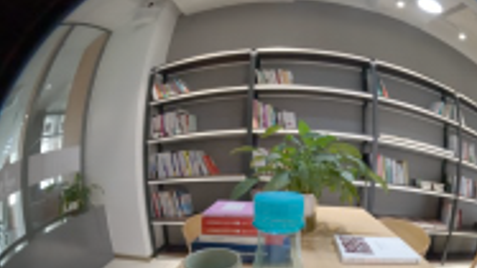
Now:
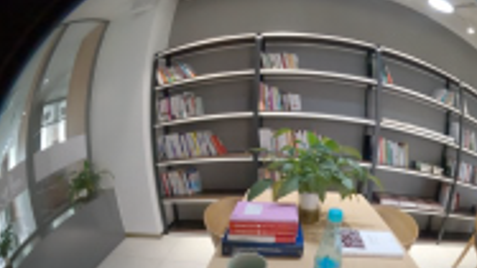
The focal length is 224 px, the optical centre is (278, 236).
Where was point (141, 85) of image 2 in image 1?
[137, 99]
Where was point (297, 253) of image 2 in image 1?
[288, 258]
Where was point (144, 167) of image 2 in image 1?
[135, 184]
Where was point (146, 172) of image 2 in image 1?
[137, 190]
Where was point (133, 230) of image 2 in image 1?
[122, 252]
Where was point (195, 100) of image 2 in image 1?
[188, 118]
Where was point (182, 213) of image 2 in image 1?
[172, 236]
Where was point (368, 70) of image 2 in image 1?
[364, 85]
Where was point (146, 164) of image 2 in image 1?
[137, 181]
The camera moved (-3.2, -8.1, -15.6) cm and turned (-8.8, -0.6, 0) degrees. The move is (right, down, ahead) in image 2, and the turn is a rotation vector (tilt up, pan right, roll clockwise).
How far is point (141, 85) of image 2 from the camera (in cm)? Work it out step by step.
Same point in image 1: (137, 99)
Lens distortion: too large to triangulate
Depth ≈ 147.5 cm
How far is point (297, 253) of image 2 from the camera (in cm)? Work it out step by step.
Same point in image 1: (288, 258)
Lens distortion: small
Without the rotation = (288, 258) rotated by (8.8, 0.6, 0) degrees = (290, 224)
Disparity in y = 224 - 253 = -29 px
Pixels from centre = 224 - 236 = -12 px
Depth = (focal length × move down - pixels from centre × move ahead) / disparity = (224 × (-8.1) - (-12) × (-15.6)) / (-29) = (-1814.4 - 187.2) / (-29) = -2001.6 / (-29) = 69.0 cm
